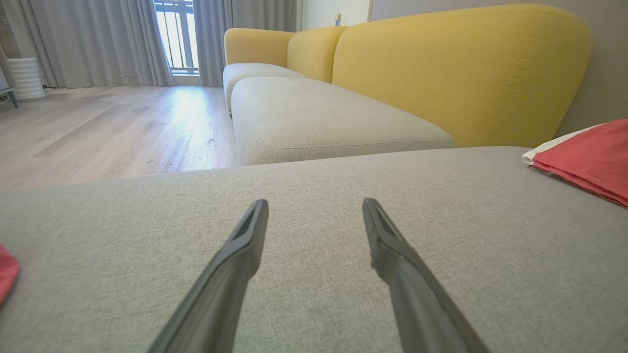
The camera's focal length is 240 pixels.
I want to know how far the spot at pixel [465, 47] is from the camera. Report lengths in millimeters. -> Looks like 660 mm.
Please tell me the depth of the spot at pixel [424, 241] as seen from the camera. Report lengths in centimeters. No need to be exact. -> It's about 19 cm away.
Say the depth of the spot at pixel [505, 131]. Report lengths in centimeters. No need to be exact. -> About 63 cm from the camera.
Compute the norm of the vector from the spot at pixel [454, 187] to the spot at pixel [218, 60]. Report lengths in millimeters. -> Looks like 3609 mm.
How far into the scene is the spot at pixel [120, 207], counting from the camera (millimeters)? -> It's about 212 mm away.
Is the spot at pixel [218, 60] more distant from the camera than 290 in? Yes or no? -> no
